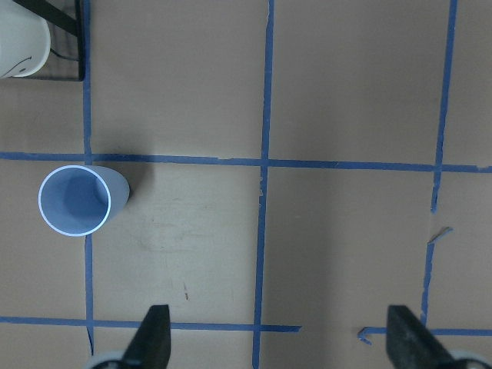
How would the gripper need to translate, in its own coordinates, for its tips to touch the cup at (79,196)? 0.233 m left, 0.010 m up, 0.303 m forward
